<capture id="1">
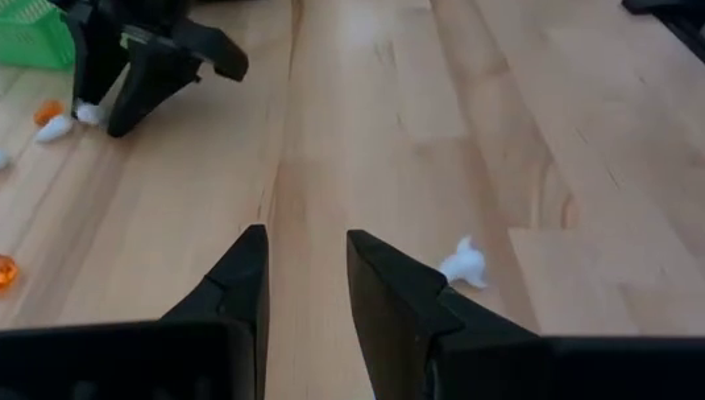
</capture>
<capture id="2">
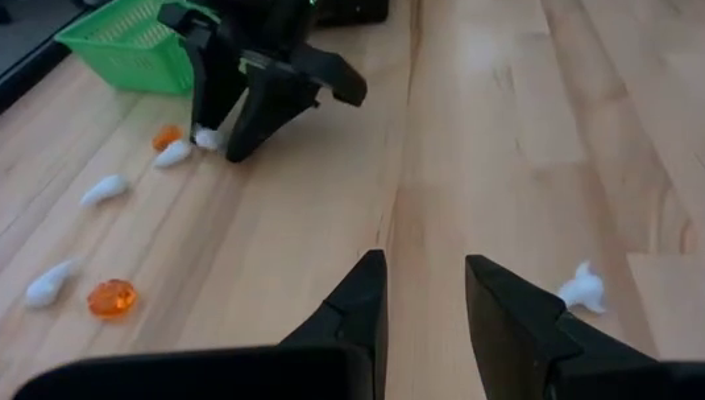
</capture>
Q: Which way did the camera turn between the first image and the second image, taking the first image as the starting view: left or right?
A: left
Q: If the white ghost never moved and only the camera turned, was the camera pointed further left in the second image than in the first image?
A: yes
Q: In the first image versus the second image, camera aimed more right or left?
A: right
